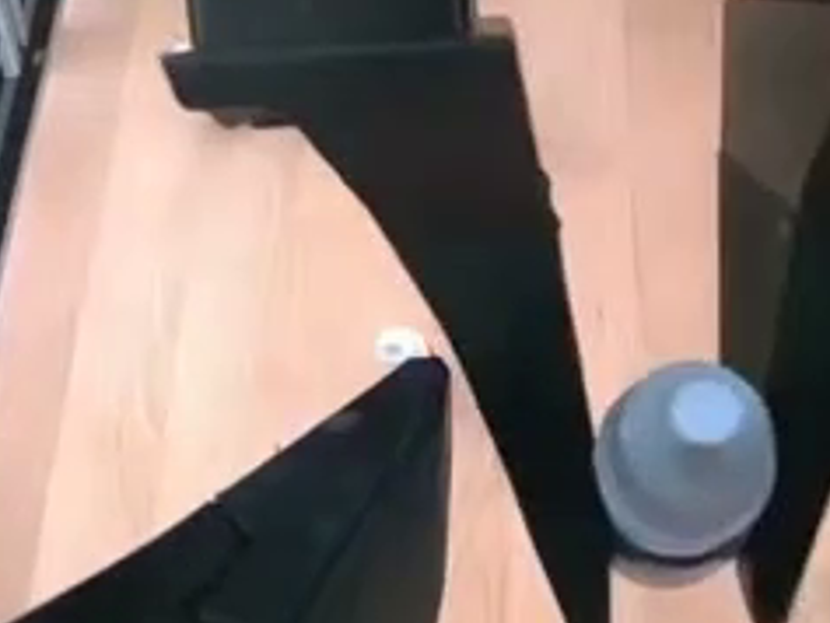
What's the white cap at (688, 446)'s width, in cm?
=> Around 1.8 cm.
the depth at the white cap at (688, 446), in cm?
=> Around 10.2 cm.
